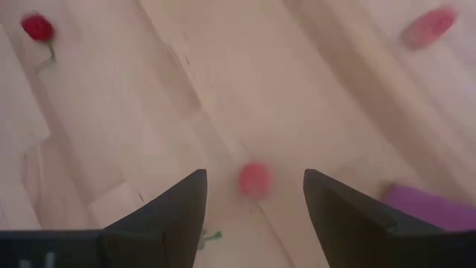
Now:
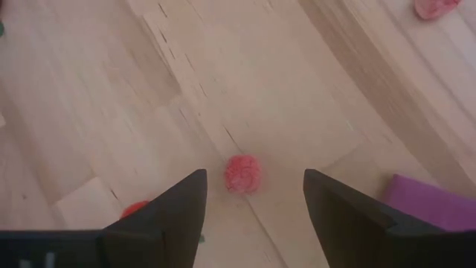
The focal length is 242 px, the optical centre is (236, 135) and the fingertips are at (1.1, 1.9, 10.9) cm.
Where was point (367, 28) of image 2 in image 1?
[364, 53]
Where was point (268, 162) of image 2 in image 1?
[278, 169]
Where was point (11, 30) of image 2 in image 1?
[59, 55]
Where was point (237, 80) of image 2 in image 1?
[250, 96]
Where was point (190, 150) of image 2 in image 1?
[207, 158]
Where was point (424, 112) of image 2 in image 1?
[417, 127]
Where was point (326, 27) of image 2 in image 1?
[327, 51]
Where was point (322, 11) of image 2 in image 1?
[323, 37]
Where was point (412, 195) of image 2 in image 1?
[409, 200]
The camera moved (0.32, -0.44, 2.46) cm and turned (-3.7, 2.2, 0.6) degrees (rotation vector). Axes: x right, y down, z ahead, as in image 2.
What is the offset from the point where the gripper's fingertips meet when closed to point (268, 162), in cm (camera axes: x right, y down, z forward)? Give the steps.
In image 1: (278, 169)
Lens distortion: small
Corrected for the turn = (278, 169) rotated by (3.7, -2.2, -0.6) degrees = (268, 153)
Parallax in y = 153 - 162 = -9 px, too small to triangulate
Depth: about 17.7 cm
Right of the camera = (x - centre x) * depth / focal length = (268 - 236) * 17.7 / 242 = 2.3 cm
Down from the camera = (y - centre y) * depth / focal length = (162 - 135) * 17.7 / 242 = 2.0 cm
Offset = (right, down, depth) - fingertips = (2.3, 2.0, 17.7) - (1.1, 1.9, 10.9) = (1.2, 0.1, 6.8) cm
Between the fingers? no
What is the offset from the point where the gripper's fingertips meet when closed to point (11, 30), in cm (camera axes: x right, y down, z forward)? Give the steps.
In image 1: (59, 55)
Lens distortion: small
Corrected for the turn = (59, 55) rotated by (3.7, -2.2, -0.6) degrees = (39, 37)
Parallax in x = 39 - 11 = 28 px
Pixels from centre = 39 - 236 = -197 px
Depth = (focal length * move right - pixels from centre * move ahead) / parallax = (242 * 0.32 - (-197) * 2.46) / 28 = (77.44 - (-484.62)) / 28 = 562.06 / 28 = 20.1 cm
Right of the camera = (x - centre x) * depth / focal length = (11 - 236) * 20.1 / 242 = -18.7 cm
Down from the camera = (y - centre y) * depth / focal length = (30 - 135) * 20.1 / 242 = -8.7 cm
Offset = (right, down, depth) - fingertips = (-18.7, -8.7, 20.1) - (1.1, 1.9, 10.9) = (-19.8, -10.6, 9.2) cm
Between the fingers? no
